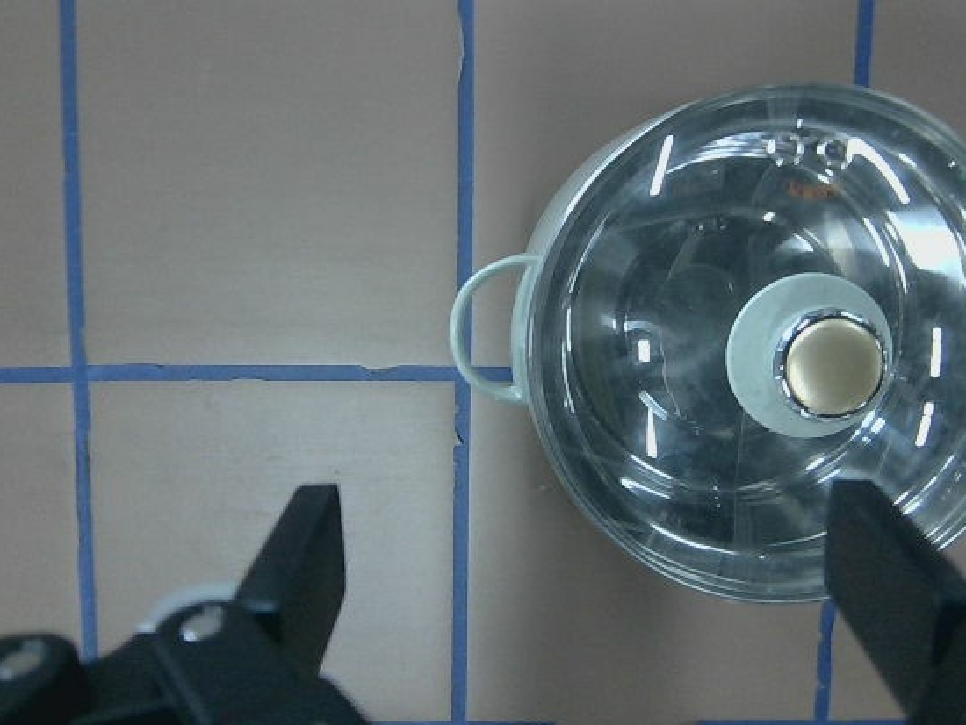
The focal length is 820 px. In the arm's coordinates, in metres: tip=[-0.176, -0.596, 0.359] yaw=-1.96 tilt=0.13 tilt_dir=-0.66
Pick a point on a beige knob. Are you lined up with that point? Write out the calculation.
Beige knob: pixel (835, 360)
Where the gripper would land: (543, 349)
Gap right in the image: about 0.108 m
Gap up in the image: about 0.003 m
Image right, in the arm's axes = (cos(yaw), sin(yaw)) = (cos(-1.96), sin(-1.96)) = (-0.379, -0.925)
Image up, in the arm's axes = (-sin(yaw), cos(yaw)) = (0.925, -0.379)
Move = gap right * image right + gap up * image up = 0.108 * (-0.379, -0.925) + 0.003 * (0.925, -0.379) = (-0.038, -0.101) m
New position = tip + move = (-0.176, -0.596) + (-0.038, -0.101) = (-0.214, -0.697) m
Length of the move = sqrt((-0.038)^2 + (-0.101)^2) = 0.108 m
Lined up (within 0.02 m)? 0.108 >= 0.02, so no
